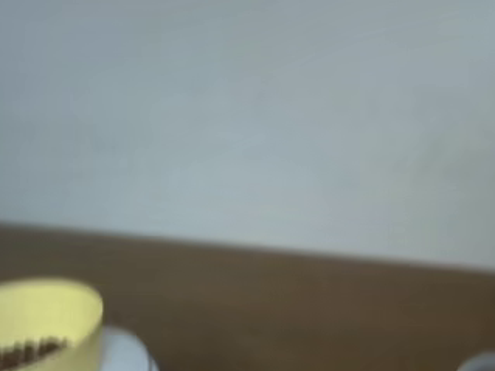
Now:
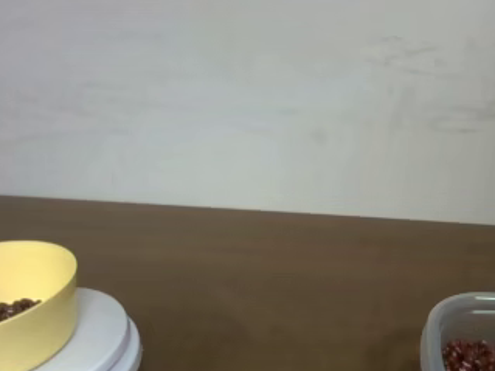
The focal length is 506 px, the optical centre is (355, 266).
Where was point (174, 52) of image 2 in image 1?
[209, 97]
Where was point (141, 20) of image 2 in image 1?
[180, 67]
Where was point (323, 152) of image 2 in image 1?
[350, 197]
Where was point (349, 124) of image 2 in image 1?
[377, 171]
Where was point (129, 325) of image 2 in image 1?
[151, 368]
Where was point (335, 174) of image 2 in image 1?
[362, 219]
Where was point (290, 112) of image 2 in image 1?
[320, 157]
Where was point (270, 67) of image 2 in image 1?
[302, 113]
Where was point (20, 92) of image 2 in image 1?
[61, 131]
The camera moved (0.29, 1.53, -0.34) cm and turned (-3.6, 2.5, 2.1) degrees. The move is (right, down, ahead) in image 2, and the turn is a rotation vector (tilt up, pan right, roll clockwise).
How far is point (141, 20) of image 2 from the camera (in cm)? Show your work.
Match in image 1: (180, 67)
Lens distortion: small
Corrected for the turn = (180, 67) rotated by (3.6, -2.5, -2.1) degrees = (142, 33)
Parallax in y = 33 - 20 = 13 px
Pixels from centre = 33 - 266 = -233 px
Depth = (focal length · move down - pixels from centre · move ahead) / parallax = (506 · 1.53 - (-233) · (-0.34)) / 13 = (774.18 - 79.22) / 13 = 694.96 / 13 = 53.5 cm
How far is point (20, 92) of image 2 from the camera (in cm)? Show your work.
Match in image 1: (61, 131)
Lens distortion: small
Corrected for the turn = (61, 131) rotated by (3.6, -2.5, -2.1) degrees = (19, 104)
Parallax in y = 104 - 92 = 12 px
Pixels from centre = 104 - 266 = -162 px
Depth = (focal length · move down - pixels from centre · move ahead) / parallax = (506 · 1.53 - (-162) · (-0.34)) / 12 = (774.18 - 55.08) / 12 = 719.1 / 12 = 59.9 cm
